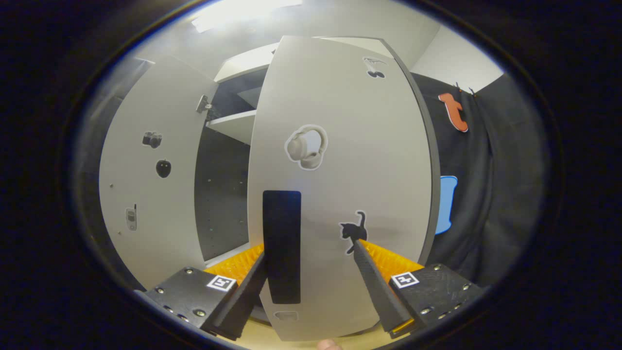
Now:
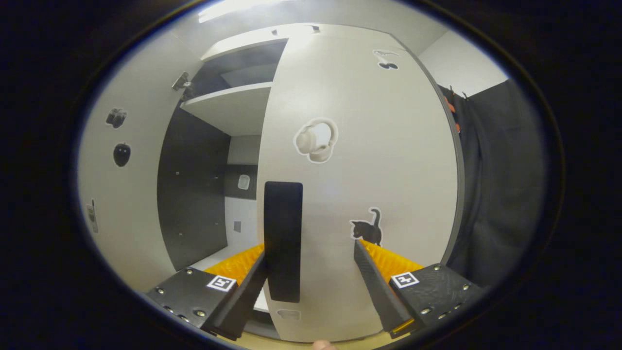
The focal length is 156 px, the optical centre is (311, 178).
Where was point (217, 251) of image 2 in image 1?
[238, 246]
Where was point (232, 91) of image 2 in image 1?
[249, 114]
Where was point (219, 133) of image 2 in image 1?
[242, 146]
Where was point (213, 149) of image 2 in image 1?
[238, 159]
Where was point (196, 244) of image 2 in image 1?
[223, 239]
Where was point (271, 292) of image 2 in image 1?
on the gripper
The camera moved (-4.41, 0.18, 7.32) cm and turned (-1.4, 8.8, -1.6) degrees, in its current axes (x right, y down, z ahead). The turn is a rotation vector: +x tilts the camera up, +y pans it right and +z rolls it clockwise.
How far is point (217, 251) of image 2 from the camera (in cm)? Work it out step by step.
Same point in image 1: (238, 246)
Lens distortion: too large to triangulate
Estimated depth ~ 39.6 cm
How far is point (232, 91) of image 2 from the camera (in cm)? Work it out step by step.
Same point in image 1: (249, 114)
Lens distortion: too large to triangulate
Estimated depth ~ 22.9 cm
